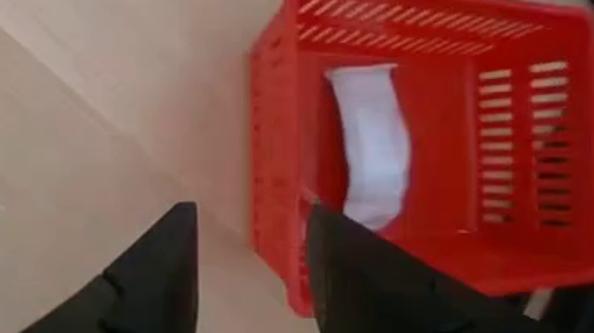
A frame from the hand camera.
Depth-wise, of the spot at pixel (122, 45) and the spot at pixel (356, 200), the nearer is the spot at pixel (122, 45).
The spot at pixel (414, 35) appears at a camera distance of 23.8 cm.
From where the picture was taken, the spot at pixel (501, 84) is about 27.0 cm away.
